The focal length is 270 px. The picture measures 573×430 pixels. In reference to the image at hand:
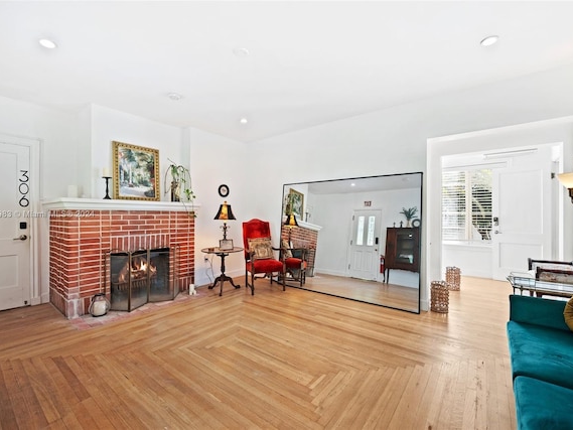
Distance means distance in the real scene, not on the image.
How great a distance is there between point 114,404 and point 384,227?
129 inches

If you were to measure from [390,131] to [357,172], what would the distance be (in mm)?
691

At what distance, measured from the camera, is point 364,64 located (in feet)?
8.49

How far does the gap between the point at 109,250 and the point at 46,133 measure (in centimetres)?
182

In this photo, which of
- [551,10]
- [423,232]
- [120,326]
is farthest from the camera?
[423,232]

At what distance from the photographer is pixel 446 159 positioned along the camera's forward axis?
16.7 ft

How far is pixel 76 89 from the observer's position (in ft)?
10.00

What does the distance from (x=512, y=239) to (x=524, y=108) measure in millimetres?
2991

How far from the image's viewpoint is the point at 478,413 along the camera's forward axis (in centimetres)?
164

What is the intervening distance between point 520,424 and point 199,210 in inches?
169

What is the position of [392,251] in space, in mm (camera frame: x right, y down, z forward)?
(1425, 488, 3590)

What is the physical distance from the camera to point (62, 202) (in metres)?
3.02

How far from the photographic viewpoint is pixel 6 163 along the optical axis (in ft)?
10.9

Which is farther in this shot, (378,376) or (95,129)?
(95,129)

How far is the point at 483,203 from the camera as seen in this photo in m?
5.19

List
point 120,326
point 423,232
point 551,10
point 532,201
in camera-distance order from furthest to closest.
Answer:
point 532,201, point 423,232, point 120,326, point 551,10

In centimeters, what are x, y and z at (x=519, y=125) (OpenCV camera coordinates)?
(248, -96, 284)

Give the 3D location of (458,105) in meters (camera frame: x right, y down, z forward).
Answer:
(2.03, -1.29, 3.14)

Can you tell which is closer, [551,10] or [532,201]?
[551,10]

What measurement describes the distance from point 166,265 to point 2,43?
2806mm

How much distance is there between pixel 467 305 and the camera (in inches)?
141

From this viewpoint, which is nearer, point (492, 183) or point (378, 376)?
point (378, 376)

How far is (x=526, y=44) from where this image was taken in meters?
2.26
